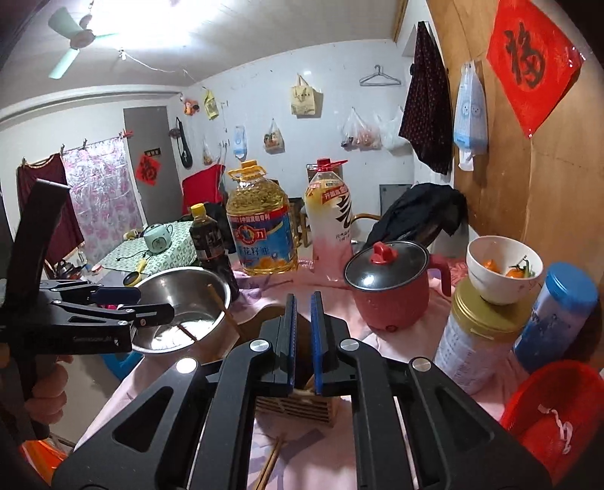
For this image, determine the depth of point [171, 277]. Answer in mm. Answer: roughly 521 mm
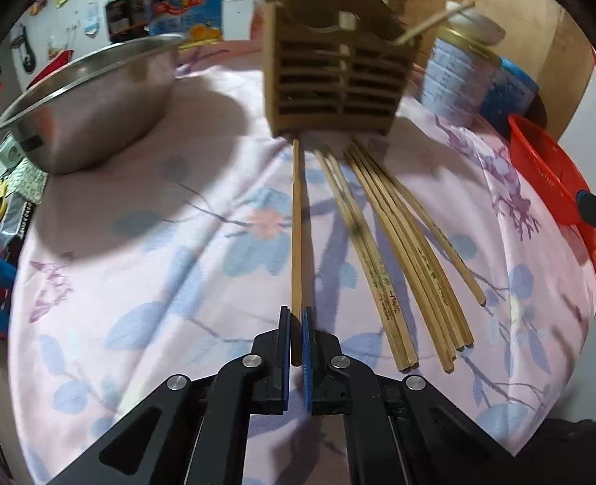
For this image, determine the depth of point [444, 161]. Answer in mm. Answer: roughly 248 mm
